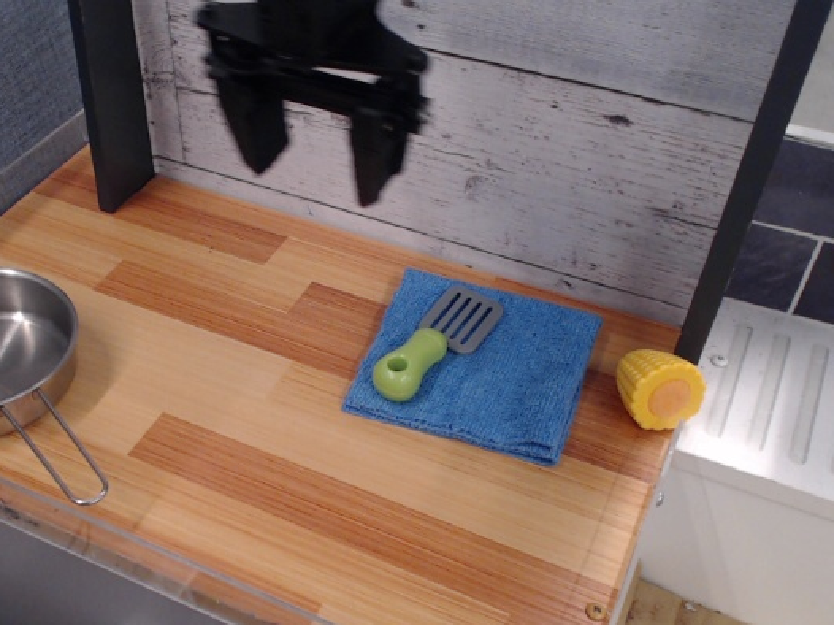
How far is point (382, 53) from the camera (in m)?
0.355
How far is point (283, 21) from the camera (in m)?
0.352
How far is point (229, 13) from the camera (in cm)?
38.4
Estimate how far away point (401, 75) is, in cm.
34.8
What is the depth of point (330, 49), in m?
0.360
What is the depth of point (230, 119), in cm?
40.4
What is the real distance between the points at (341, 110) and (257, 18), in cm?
4.7
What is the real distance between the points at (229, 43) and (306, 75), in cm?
3.6
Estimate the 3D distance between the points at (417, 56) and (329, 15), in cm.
3.6
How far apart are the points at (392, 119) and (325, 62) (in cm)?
3.3
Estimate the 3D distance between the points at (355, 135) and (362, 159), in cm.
1.1
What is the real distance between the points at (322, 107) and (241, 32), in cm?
4.2
